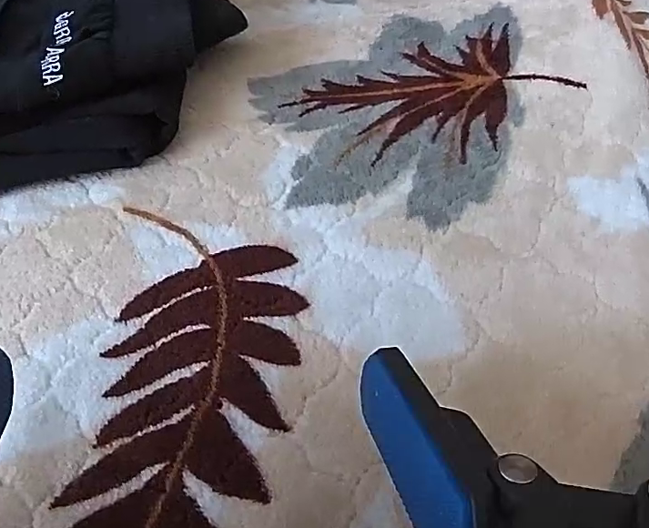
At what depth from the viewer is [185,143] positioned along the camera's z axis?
22.1 centimetres

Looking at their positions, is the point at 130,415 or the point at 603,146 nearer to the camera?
the point at 130,415

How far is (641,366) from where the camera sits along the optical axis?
150 millimetres

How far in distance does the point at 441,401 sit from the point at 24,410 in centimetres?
11.8

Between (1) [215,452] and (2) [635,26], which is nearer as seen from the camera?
(1) [215,452]

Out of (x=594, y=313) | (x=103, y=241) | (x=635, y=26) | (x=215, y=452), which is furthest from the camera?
(x=635, y=26)

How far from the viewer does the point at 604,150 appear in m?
0.204

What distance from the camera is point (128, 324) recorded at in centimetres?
16.4

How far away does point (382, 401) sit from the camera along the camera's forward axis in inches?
4.52

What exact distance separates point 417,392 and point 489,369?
0.186 ft

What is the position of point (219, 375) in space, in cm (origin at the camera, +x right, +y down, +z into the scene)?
(-2.8, 3.2, 15.3)

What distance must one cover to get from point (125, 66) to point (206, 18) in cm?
5.7

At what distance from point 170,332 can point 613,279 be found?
0.144 metres

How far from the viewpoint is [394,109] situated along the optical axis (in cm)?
23.5

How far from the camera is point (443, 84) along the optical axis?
9.66 inches

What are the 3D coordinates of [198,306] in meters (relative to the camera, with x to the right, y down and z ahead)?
(-0.038, 0.013, 0.169)

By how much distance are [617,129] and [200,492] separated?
20.5 cm

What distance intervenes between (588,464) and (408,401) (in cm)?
7.2

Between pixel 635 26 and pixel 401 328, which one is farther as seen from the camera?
pixel 635 26

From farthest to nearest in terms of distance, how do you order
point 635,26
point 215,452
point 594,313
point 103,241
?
point 635,26, point 103,241, point 594,313, point 215,452

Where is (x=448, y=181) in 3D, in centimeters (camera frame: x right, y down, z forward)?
(4.7, -2.9, 20.5)

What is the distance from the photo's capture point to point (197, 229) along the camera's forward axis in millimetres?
191

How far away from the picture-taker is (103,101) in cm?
20.4
